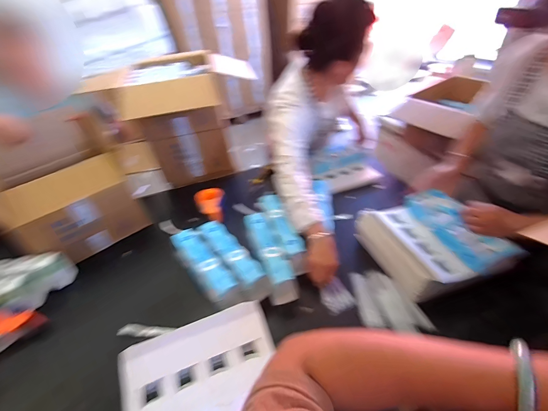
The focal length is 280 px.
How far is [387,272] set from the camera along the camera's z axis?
787mm

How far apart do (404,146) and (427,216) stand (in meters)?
0.776

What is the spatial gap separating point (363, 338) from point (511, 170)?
2.288 feet

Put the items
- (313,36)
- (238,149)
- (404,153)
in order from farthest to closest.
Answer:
(238,149) > (404,153) > (313,36)

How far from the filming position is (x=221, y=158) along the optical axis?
1193mm

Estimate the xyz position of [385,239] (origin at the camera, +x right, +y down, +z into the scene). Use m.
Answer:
(0.300, 0.091, 0.752)

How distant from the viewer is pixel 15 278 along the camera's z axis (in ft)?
2.419

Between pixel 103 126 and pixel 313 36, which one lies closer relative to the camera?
pixel 313 36

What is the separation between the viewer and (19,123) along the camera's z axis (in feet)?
2.967

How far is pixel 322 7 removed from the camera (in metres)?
0.765

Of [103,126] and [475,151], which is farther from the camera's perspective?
[103,126]

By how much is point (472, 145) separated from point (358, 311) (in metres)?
0.549

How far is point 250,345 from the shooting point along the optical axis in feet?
1.925

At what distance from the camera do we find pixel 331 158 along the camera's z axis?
1.138 m

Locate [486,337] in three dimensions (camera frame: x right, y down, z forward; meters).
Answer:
(0.548, 0.341, 0.723)

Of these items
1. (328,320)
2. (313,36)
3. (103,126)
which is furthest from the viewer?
(103,126)

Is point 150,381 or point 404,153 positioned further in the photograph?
point 404,153

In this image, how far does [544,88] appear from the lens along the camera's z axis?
0.640 meters

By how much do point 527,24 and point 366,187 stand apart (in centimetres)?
65.9

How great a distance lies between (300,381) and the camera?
250mm

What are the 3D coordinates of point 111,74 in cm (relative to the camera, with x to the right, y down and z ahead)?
(-63.9, -51.8, 110.4)

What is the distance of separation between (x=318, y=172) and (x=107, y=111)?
940 millimetres

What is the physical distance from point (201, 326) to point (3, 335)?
543 mm
